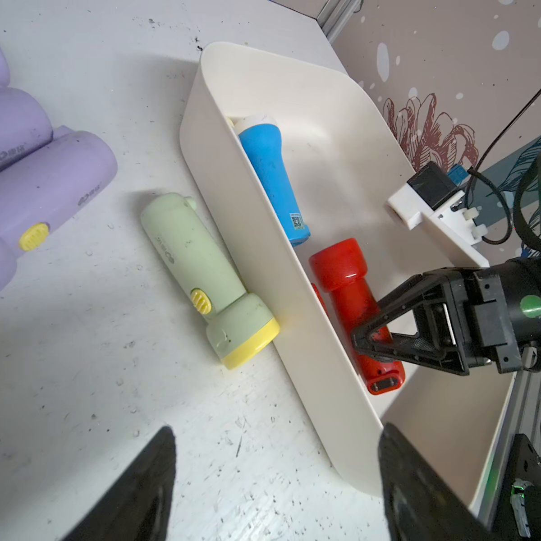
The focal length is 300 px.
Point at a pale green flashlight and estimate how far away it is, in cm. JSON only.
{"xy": [200, 276], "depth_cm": 20.2}
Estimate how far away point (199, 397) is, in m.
0.203
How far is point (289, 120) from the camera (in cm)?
37.6
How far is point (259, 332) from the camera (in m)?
0.197
